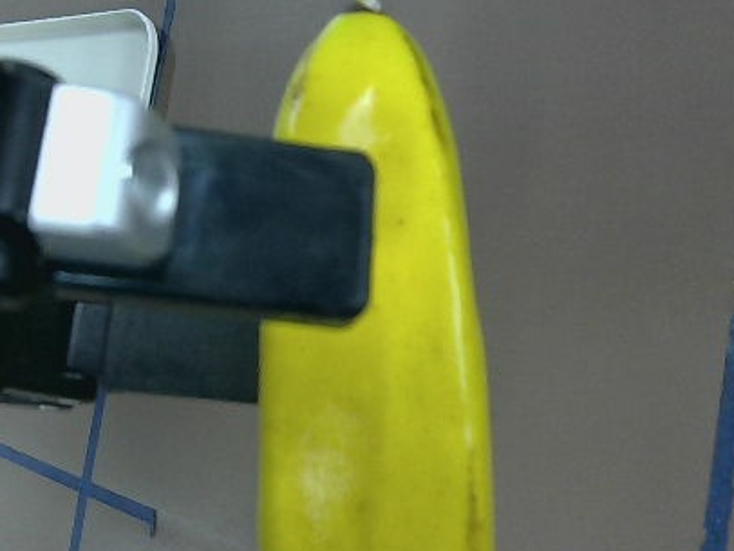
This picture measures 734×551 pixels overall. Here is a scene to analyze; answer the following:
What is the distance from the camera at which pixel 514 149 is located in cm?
43.4

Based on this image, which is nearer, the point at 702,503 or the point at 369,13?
the point at 369,13

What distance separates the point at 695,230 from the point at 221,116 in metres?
0.309

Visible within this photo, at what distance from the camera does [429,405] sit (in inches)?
5.26

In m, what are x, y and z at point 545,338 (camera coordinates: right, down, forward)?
(0.086, 0.030, 0.415)

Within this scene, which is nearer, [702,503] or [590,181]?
[702,503]

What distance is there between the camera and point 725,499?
36.7 cm

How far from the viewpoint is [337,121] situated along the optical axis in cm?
14.4

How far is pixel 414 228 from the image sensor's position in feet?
0.452

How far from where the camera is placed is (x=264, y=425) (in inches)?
5.71

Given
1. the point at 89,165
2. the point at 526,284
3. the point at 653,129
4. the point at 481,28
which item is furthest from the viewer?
the point at 481,28

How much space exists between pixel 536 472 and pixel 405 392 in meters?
0.296

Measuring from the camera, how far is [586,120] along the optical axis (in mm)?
414

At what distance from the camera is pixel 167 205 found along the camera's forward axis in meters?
0.118

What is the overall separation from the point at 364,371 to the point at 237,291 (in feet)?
0.088

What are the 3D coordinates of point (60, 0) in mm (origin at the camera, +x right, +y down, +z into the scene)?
(-256, -230, 671)

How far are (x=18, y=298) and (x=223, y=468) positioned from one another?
0.422 m

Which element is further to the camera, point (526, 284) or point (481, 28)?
point (481, 28)

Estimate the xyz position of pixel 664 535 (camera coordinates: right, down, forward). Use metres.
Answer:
(0.127, 0.111, 0.378)

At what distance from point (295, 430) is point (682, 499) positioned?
0.286 meters

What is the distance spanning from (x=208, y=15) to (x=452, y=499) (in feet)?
1.655

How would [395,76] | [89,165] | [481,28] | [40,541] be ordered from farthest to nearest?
[40,541]
[481,28]
[395,76]
[89,165]

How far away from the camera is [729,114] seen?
37.9cm
